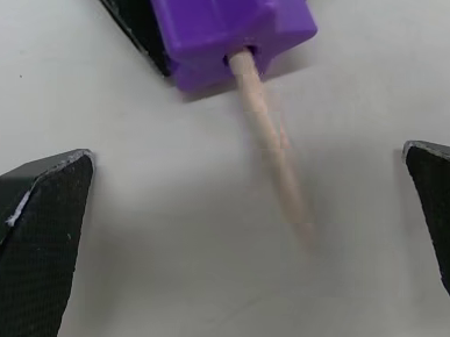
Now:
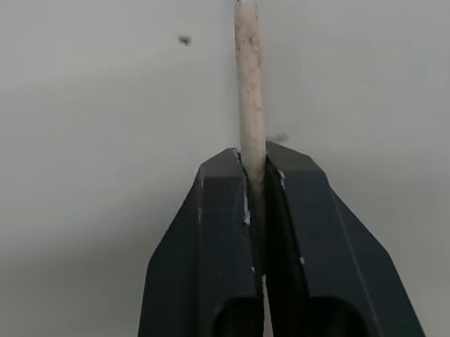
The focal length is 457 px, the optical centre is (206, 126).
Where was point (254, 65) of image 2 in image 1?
moved
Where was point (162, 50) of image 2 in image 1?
out of view
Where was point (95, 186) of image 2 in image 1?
[102, 56]
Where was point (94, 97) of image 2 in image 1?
out of view
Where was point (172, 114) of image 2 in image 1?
out of view
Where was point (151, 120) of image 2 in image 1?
out of view
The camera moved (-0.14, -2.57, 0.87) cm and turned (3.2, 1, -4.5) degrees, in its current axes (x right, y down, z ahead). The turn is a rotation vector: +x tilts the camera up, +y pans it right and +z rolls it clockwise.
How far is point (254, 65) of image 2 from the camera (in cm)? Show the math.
Match in image 1: it moved, so can't triangulate
Depth: about 10.0 cm
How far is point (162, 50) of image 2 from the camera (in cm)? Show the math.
Match in image 1: out of view, so can't triangulate
Depth: about 10.9 cm
